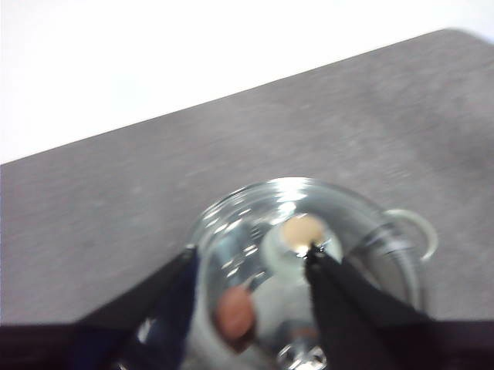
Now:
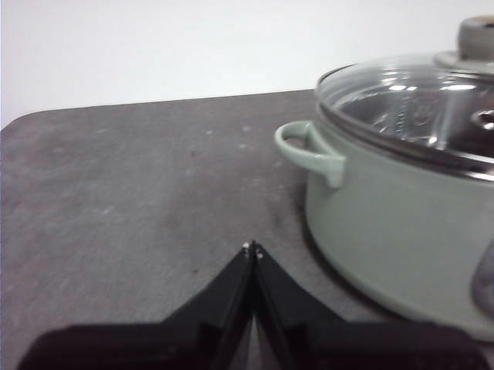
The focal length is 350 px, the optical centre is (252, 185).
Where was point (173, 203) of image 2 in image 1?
hidden
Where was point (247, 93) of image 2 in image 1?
[132, 123]
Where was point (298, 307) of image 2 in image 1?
on the gripper
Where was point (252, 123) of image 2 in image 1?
[142, 180]
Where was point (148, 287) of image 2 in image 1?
out of view
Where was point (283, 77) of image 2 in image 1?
[165, 101]
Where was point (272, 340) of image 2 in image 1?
on the gripper
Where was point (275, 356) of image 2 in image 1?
on the gripper
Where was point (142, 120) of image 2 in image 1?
[26, 194]
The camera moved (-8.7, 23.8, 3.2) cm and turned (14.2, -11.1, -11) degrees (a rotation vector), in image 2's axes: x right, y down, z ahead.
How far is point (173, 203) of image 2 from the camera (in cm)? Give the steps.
Match in image 1: hidden, so can't triangulate
Depth by eye ≈ 41.6 cm
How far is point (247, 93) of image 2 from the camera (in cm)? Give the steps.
Match in image 1: (132, 123)
Lens distortion: small
With the camera's turn undone = (132, 123) rotated by (-14.2, 11.1, 11) degrees = (210, 197)
Disparity in y = 197 - 93 = 104 px
Pixels from centre = 197 - 185 = 12 px
Depth = (focal length × move down - pixels from centre × move ahead) / disparity = (350 × 23.8 - 12 × 3.2) / 104 = (8330 - 38.4) / 104 = 8291.6 / 104 = 79.7 cm
